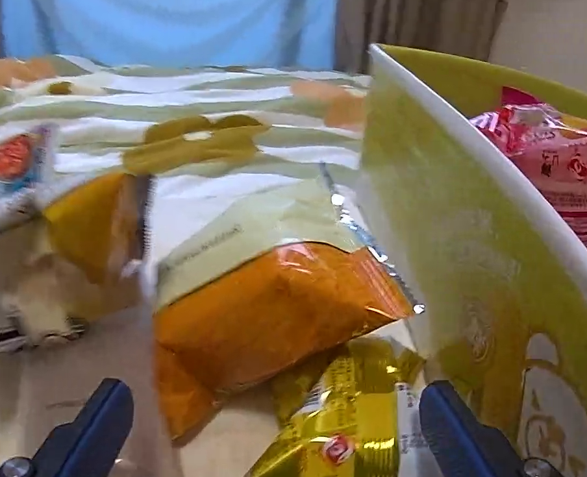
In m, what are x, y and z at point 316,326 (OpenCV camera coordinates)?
(0.008, 0.029, 0.131)

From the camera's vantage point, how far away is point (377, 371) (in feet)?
0.43

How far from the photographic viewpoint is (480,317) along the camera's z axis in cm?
12.9

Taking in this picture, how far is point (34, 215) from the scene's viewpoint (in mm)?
117

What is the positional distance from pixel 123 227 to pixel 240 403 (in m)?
0.09

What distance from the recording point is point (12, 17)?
3.381 feet

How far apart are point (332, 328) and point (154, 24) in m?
1.41

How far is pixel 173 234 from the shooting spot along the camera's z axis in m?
0.25

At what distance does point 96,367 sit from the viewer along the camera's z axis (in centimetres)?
13.8

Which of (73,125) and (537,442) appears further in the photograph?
(73,125)

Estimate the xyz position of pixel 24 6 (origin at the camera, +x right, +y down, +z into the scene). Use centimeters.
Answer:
(-94.4, -88.2, 102.0)

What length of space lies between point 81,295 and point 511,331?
0.15 m

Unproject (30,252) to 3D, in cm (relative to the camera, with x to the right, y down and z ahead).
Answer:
(-9.3, 0.3, 11.9)

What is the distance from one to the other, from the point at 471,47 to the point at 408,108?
4.611 feet

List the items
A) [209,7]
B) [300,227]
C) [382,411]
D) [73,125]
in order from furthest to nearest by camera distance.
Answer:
[209,7] → [73,125] → [300,227] → [382,411]

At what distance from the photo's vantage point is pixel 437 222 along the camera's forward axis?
0.529ft

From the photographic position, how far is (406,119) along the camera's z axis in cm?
18.5

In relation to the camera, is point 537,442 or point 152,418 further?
point 152,418

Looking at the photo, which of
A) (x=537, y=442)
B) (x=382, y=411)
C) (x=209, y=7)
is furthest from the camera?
(x=209, y=7)

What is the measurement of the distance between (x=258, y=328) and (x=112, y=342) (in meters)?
0.06

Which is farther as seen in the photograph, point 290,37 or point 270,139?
point 290,37

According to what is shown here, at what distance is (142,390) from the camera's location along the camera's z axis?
137 mm

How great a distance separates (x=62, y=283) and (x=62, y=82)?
959mm
